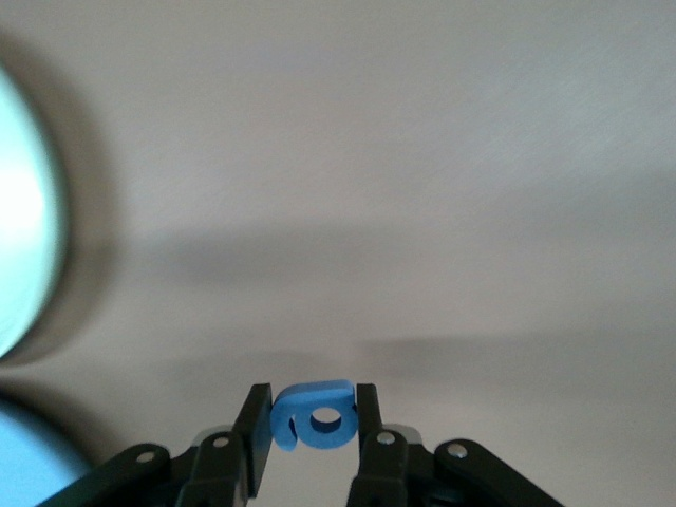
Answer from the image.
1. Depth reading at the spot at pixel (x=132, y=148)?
0.214 metres
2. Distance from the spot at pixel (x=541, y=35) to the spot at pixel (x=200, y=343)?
0.228 metres
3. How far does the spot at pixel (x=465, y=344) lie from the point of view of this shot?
0.208 metres
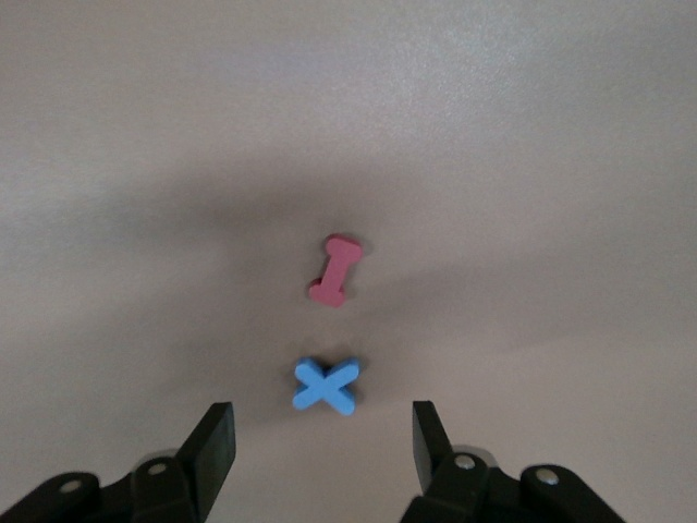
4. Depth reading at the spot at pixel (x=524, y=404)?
0.222 metres
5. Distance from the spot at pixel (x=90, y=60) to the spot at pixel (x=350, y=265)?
0.138 metres
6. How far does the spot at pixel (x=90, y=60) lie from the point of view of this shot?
0.170 metres
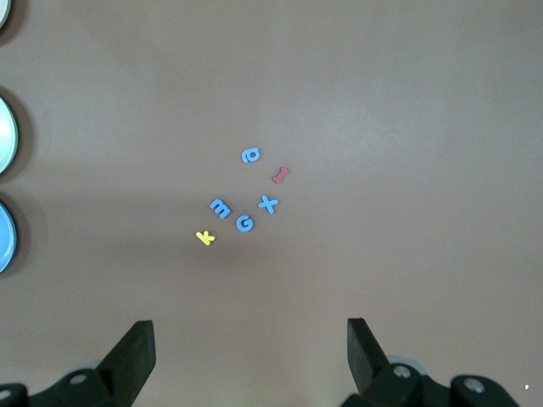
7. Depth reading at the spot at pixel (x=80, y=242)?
0.664 metres
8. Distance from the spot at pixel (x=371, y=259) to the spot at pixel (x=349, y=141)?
0.232 metres
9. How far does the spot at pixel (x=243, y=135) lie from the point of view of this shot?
0.616 metres
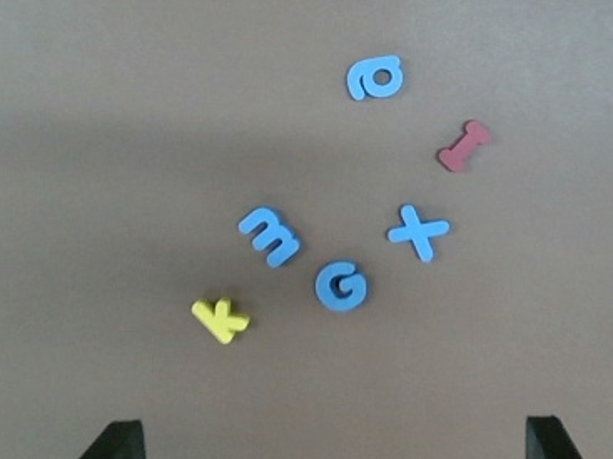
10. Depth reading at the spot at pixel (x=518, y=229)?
0.395 metres
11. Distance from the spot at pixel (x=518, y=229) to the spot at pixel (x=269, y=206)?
0.158 metres
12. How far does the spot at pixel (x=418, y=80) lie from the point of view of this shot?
0.385 metres
